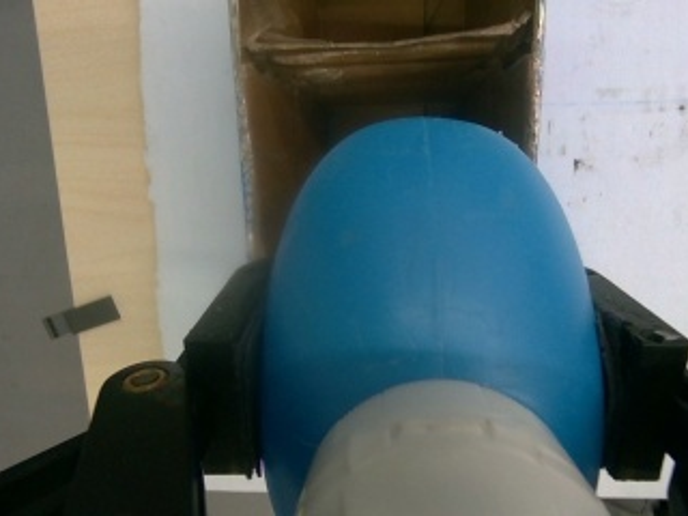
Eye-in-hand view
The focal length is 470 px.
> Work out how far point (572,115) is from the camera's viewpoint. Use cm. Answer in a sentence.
From the viewpoint of this photo, point (572,115) is 30.8 cm away.
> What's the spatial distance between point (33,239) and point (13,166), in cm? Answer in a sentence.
The distance from point (33,239) to point (13,166) is 16.2 cm.
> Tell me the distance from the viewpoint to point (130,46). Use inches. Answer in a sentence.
Seen from the camera, point (130,46) lies at a depth of 13.5 in.
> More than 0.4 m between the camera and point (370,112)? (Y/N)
N
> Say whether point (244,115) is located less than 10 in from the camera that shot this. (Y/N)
Y
